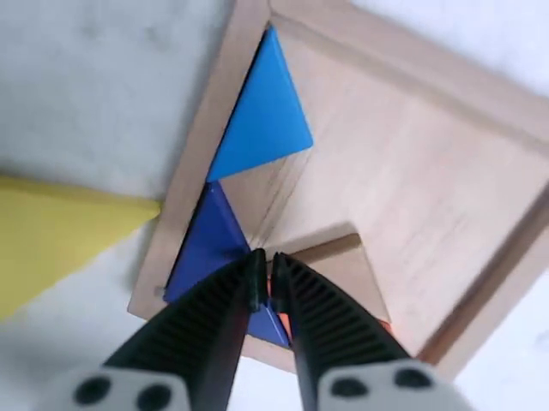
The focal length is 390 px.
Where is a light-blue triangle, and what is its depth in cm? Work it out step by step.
Position in the image: (268, 128)
Opposite edges: (238, 103), (309, 132)
Size in the image = √((309 - 238)² + (132 - 103)²) = 77 px
Actual size ≈ 2.2 cm
Depth = focal length × actual size / size in the image = 390 × 2.2 / 77 = 11.1 cm
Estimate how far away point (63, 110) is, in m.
0.120
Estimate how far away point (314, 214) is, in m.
0.131
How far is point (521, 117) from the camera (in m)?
0.115
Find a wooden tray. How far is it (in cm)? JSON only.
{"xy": [427, 162], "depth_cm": 12.4}
